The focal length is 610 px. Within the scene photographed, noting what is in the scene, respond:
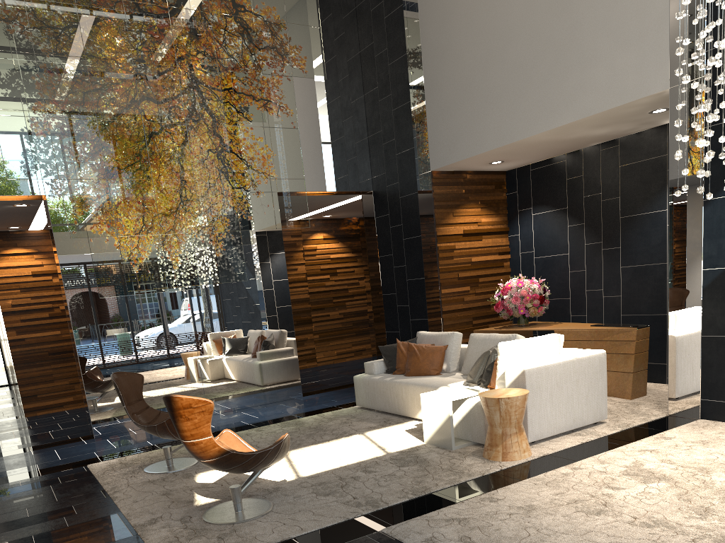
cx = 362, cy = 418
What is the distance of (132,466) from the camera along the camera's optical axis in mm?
5804

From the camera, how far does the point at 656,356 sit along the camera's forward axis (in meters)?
7.04

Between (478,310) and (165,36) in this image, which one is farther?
(478,310)

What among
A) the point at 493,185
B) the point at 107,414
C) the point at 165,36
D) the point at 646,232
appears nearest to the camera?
the point at 165,36

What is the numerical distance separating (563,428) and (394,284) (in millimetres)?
4372

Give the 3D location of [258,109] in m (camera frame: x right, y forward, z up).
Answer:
(-1.19, 6.96, 3.52)

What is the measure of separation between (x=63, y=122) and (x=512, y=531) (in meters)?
5.74

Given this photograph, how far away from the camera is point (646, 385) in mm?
6522

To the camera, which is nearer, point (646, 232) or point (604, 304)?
point (646, 232)

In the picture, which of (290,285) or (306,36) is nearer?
(306,36)

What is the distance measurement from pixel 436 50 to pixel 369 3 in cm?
166

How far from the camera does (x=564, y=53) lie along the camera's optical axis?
19.1 feet

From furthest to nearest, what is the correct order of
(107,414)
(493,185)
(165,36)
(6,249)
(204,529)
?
(6,249) → (493,185) → (107,414) → (165,36) → (204,529)

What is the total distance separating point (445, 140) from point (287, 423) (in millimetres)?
3952

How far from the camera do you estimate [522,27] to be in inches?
243

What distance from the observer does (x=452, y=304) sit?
27.0ft

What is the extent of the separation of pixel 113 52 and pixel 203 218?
5.76 feet

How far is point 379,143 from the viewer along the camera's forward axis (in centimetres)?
857

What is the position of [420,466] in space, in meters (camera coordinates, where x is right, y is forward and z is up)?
(0.46, 4.87, -0.39)

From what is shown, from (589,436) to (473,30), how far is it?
4.74 meters

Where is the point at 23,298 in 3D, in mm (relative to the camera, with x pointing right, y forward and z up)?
(-5167, 9311, 1832)

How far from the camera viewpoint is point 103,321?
7235 mm

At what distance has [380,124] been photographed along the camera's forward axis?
8.46 meters
